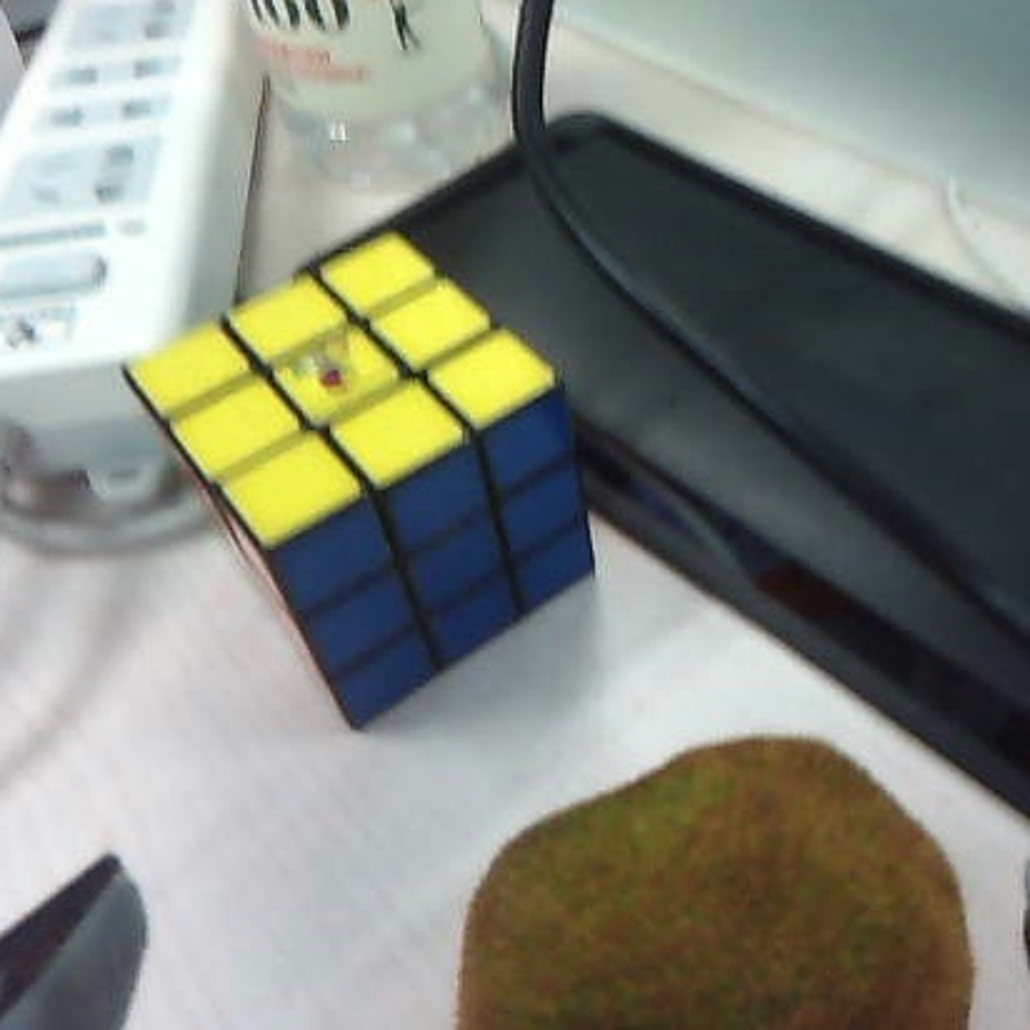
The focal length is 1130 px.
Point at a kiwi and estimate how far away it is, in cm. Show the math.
Pixel: (721, 893)
Edges: (481, 882), (958, 882)
Size in pixels = 958 - 481 = 477 px
True size ≈ 6.2 cm
Distance from the camera = focal length · true size / size in pixels = 1130 · 6.2 / 477 = 14.7 cm
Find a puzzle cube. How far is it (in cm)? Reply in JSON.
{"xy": [373, 468], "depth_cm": 18.2}
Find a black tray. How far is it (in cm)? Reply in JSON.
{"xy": [971, 481], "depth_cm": 24.0}
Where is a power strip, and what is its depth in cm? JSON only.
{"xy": [83, 181], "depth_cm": 26.8}
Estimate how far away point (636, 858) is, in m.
0.144
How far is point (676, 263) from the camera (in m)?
0.296
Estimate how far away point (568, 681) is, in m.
0.217
